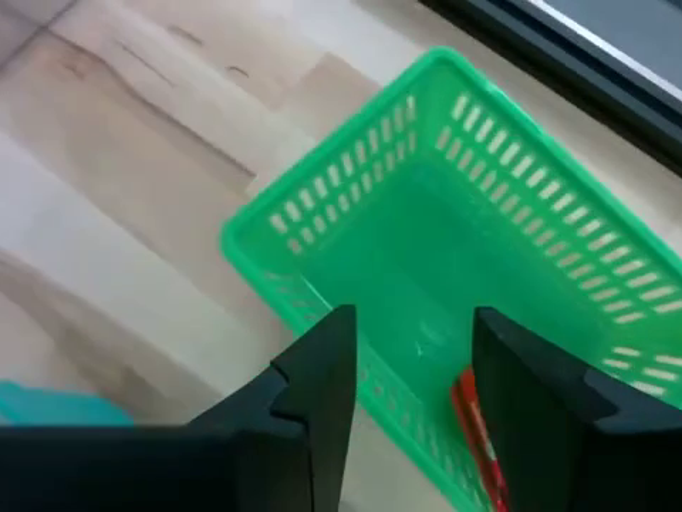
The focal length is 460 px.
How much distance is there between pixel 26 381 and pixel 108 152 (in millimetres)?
107

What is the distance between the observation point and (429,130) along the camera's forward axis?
0.197 m

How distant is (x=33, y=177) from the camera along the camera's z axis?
22.7 centimetres

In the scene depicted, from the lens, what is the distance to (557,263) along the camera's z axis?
0.195m

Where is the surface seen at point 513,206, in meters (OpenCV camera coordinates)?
(0.075, -0.021, 0.193)

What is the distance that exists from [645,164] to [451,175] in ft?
0.321

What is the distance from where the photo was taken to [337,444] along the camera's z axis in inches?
3.10

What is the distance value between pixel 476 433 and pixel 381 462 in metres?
0.042

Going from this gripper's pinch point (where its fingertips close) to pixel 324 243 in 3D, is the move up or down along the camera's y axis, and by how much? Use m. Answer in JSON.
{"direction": "up", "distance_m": 0.023}

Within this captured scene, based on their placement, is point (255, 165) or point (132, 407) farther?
point (255, 165)

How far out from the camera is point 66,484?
0.036 meters

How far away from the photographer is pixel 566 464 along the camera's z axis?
63 mm

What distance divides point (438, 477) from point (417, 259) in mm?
96

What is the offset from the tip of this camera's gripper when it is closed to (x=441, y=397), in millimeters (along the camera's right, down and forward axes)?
(23, 43, 87)

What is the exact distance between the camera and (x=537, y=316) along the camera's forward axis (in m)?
0.201

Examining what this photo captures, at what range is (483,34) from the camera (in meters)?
0.227

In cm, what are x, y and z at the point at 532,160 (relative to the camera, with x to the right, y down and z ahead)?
(7.2, -3.6, 16.8)

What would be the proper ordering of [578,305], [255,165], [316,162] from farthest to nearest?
[255,165], [578,305], [316,162]

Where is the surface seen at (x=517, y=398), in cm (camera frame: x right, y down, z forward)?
(3.1, 2.5, 7.8)

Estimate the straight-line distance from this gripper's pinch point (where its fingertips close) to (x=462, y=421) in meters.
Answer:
0.100

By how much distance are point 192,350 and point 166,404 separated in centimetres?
2.4

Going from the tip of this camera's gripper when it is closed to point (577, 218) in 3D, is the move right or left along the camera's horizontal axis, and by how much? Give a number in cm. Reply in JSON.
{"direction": "right", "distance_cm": 7.0}

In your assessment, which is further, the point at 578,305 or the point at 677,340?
the point at 578,305

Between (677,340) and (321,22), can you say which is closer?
(677,340)

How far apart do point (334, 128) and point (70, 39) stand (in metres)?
0.141

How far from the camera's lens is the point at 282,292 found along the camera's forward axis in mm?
161

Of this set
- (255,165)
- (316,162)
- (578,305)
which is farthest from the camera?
(255,165)
